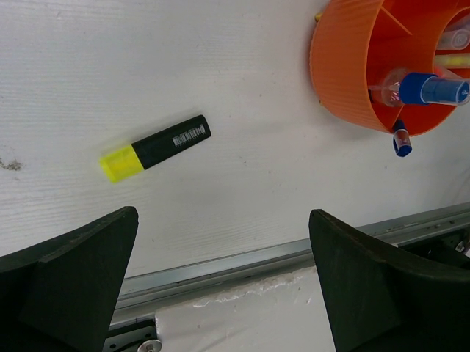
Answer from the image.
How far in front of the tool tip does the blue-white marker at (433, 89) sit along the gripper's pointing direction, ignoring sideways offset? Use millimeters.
About 101 millimeters
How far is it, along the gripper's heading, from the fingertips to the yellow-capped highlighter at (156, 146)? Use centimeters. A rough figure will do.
About 11 centimeters
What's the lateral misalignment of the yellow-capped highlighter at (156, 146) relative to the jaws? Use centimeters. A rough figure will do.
Left 6 centimeters
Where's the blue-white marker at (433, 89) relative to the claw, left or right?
Right
